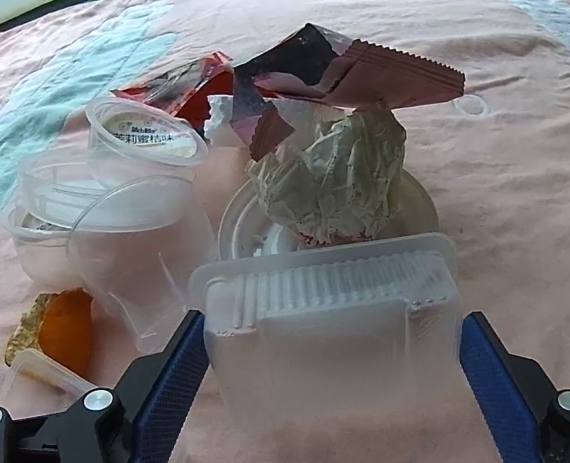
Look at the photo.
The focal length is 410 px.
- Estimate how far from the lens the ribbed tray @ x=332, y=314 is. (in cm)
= 10.9
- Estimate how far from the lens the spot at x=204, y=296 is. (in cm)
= 12.4
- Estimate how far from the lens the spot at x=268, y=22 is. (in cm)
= 36.2
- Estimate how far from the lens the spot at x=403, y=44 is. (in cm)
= 29.8
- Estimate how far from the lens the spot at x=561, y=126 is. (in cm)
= 22.0
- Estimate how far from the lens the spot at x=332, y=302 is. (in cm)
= 11.1
